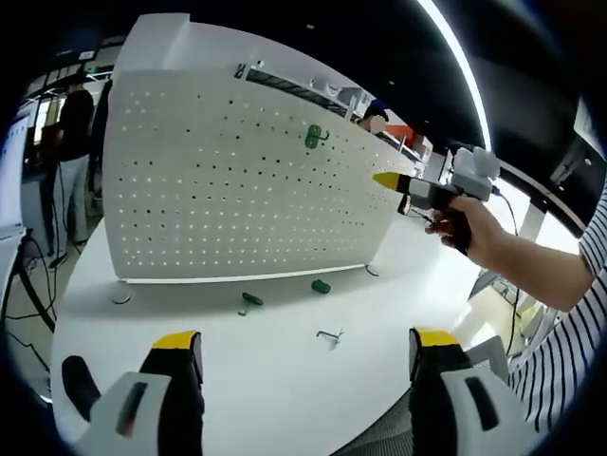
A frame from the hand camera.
Where along the depth axis is the spot at <222, 341>, counting from the camera? No need to be exact. -> 0.27 meters
Is the spot at <430, 96> less than 1 meter away from where the picture was taken? True or false? -> false
What's the distance between the spot at <268, 323> and the spot at <317, 315>? No need to be exact. -> 0.11 meters
From the camera's point of view, is the spot at <317, 315> more than 0.8 meters away? True or false? -> false
Is the spot at <268, 323> out past 0.18 meters from the camera? True or false? -> true
What's the distance between the spot at <357, 370> and the spot at <222, 341>? No need to be exact. -> 0.23 meters
What is the true 3D distance from the spot at <430, 96> to the spot at <453, 256>? No need to be exact. -> 3.01 meters
